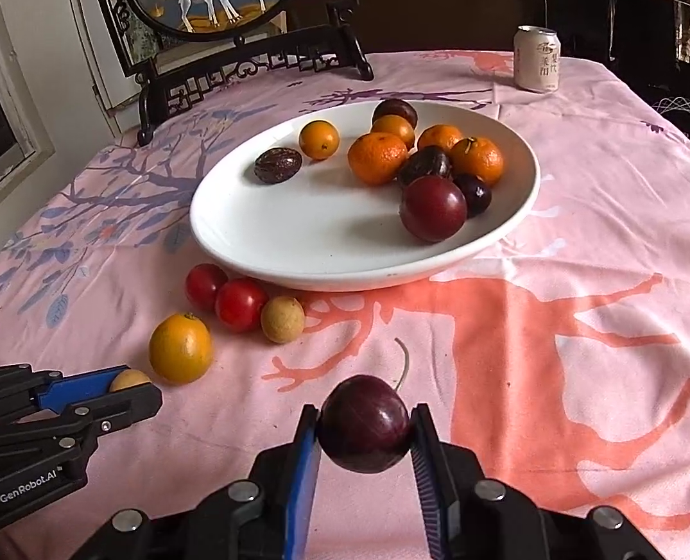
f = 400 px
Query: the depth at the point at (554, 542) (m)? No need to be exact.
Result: Looking through the camera, the point at (554, 542) is about 0.06 metres away.
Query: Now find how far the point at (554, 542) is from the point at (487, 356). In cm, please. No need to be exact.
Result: distance from the point at (487, 356) to the point at (554, 542) is roughly 13 centimetres
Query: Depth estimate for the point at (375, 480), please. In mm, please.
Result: The depth of the point at (375, 480) is 149 millimetres.
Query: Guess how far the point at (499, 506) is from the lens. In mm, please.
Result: The depth of the point at (499, 506) is 63 millimetres.
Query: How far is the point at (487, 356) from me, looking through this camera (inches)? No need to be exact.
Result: The point at (487, 356) is at a depth of 7 inches.
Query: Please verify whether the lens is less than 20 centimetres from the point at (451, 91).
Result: Nope
